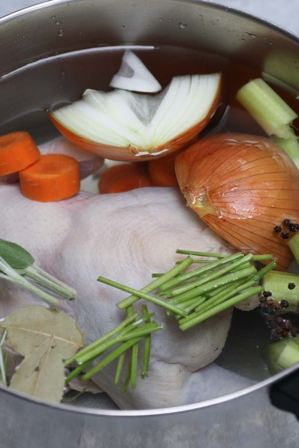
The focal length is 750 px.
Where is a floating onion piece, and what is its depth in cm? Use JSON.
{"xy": [140, 118], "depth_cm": 36.4}
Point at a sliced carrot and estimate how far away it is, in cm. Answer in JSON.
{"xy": [51, 178], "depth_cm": 35.5}
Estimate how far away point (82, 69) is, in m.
0.406
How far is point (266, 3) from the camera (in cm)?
46.4
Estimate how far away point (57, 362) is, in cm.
29.1
